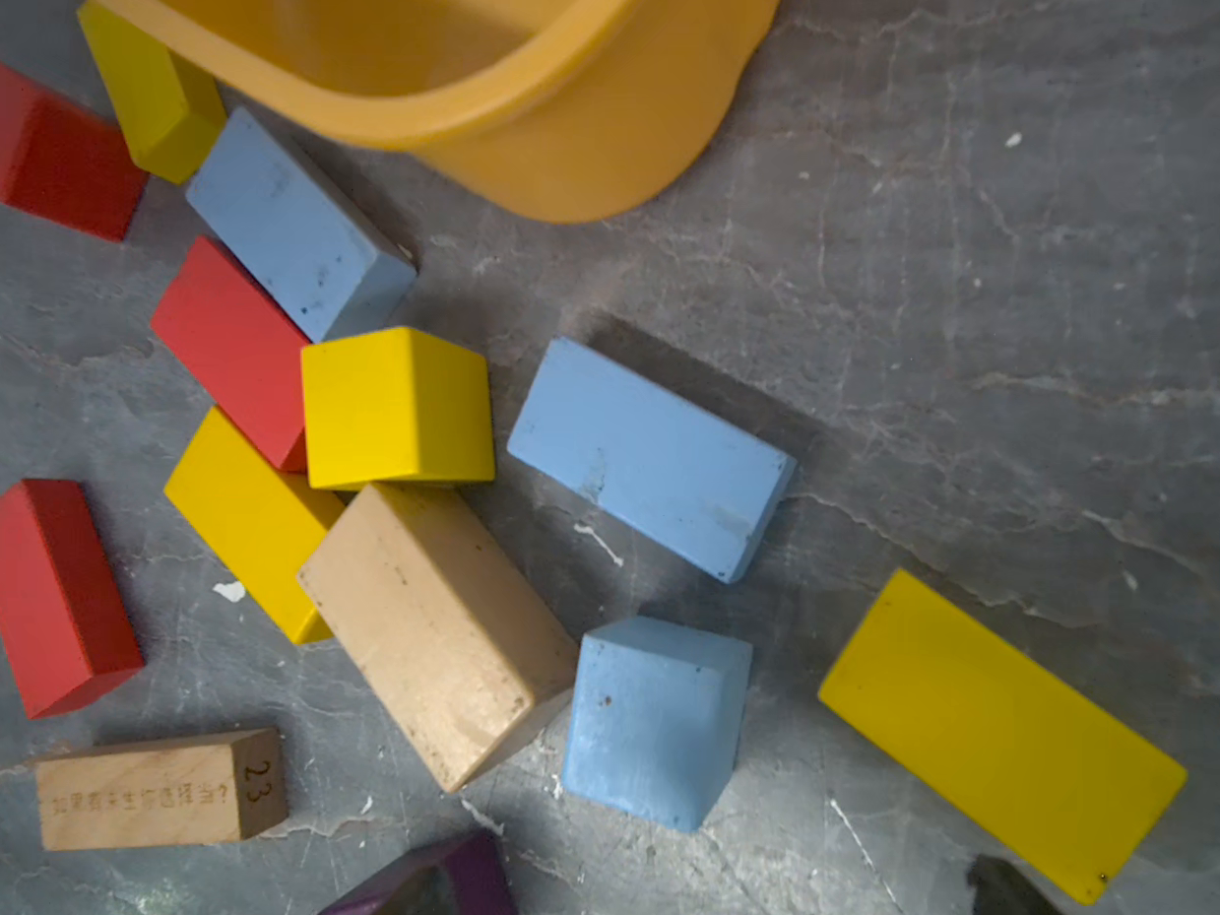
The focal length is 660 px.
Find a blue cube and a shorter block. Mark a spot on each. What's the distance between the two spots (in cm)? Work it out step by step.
Blue cube: at (655, 460), depth ~ 14.3 cm
Shorter block: at (662, 686), depth ~ 12.7 cm
Difference across the image ~ 4.2 cm
Depth difference = 14.3 - 12.7 = 1.6 cm
Straight-line distance = sqrt(difference across the image**2 + depth difference**2) = sqrt(4.2**2 + 1.6**2) = 4.5 cm
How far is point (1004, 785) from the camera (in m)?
0.125
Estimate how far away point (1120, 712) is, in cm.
13.3
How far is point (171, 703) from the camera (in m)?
0.197
